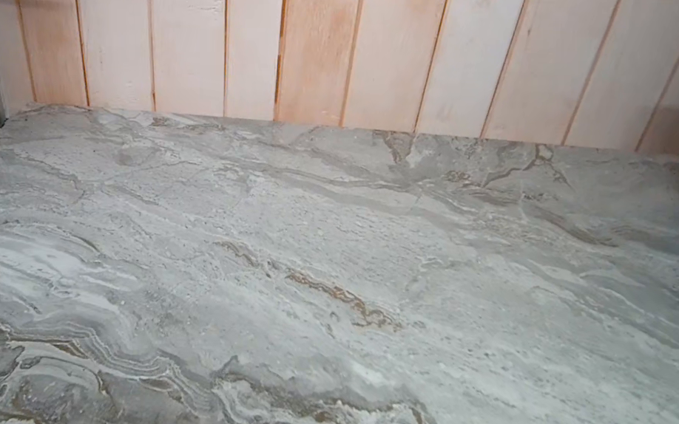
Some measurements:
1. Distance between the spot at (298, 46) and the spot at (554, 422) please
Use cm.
About 32.6 cm
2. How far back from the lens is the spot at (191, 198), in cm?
About 35.4 cm
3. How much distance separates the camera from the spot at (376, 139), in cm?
About 46.8 cm
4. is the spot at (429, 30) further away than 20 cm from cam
Yes
